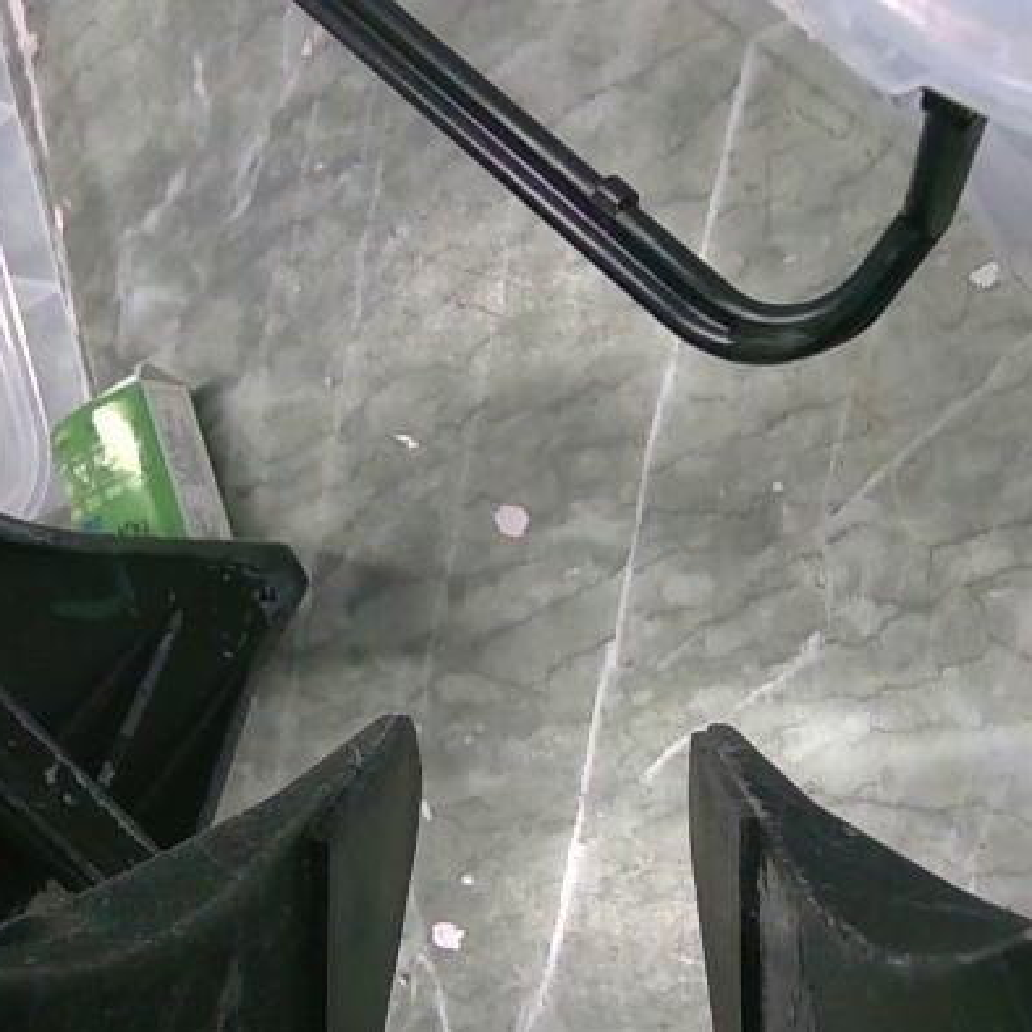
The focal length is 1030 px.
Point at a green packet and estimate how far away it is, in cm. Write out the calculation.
Location: (134, 470)
Edge pixels: (63, 489), (203, 446)
Apparent size = √((203 - 63)² + (489 - 446)²) = 146 px
Actual size ≈ 3.4 cm
Distance = focal length · actual size / apparent size = 1030 · 3.4 / 146 = 24.0 cm
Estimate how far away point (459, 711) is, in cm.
22.1
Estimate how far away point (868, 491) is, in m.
0.178
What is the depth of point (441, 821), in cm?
22.7
